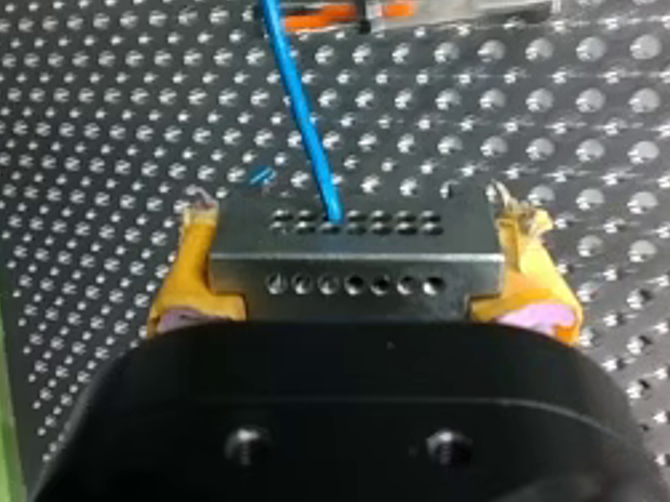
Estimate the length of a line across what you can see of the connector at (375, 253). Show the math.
Real size ≈ 4.3 cm
Edges: (212, 253), (500, 253)
Apparent size = 500 - 212 = 288 px
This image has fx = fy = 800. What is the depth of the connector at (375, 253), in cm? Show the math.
Distance from the camera = focal length · real size / apparent size = 800 · 4.3 / 288 = 11.9 cm
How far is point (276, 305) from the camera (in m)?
0.123
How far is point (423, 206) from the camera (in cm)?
13.1
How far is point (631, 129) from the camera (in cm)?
31.2
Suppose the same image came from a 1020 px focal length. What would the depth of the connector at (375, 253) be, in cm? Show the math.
Distance from the camera = focal length · real size / apparent size = 1020 · 4.3 / 288 = 15.2 cm
